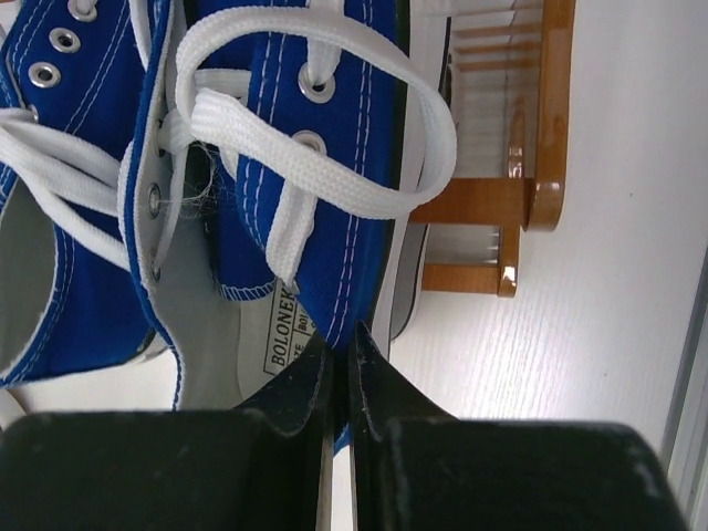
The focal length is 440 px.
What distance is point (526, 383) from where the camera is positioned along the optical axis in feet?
1.076

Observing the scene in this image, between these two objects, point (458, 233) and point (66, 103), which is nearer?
point (66, 103)

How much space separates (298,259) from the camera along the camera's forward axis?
12.1cm

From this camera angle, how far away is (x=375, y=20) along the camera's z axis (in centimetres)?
11.9

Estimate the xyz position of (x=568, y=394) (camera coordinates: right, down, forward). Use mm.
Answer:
(160, 93, 321)

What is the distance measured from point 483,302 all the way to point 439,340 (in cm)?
4.5

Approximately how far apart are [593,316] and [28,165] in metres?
0.340

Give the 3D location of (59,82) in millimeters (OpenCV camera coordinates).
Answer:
(-109, -69, 159)

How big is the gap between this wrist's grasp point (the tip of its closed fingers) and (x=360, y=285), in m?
0.030

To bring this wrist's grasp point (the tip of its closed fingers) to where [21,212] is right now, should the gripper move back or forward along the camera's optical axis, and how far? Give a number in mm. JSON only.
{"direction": "forward", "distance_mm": 20}

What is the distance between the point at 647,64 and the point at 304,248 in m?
0.312

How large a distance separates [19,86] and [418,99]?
0.145 meters

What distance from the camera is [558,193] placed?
0.162m

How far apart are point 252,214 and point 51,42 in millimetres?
117

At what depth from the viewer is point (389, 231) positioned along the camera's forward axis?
0.130 m

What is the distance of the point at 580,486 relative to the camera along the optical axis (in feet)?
0.101

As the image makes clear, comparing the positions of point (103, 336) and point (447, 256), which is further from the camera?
point (447, 256)

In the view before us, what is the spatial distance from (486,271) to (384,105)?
8.52 inches

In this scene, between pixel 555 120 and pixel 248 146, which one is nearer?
pixel 248 146

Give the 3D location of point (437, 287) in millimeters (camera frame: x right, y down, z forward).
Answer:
(62, 13, 320)

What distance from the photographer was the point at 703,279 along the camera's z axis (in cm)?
29.8

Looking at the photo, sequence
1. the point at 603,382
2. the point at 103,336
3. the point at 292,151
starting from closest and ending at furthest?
the point at 292,151 → the point at 103,336 → the point at 603,382

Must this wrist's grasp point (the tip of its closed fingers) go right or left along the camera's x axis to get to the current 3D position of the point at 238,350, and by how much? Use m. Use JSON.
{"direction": "left", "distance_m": 0.043}

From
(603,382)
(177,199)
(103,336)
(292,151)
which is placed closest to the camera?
(292,151)

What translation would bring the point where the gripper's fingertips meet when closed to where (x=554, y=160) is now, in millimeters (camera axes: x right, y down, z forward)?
(78, -60, 11)

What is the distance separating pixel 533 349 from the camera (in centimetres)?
32.6

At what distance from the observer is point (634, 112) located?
11.87 inches
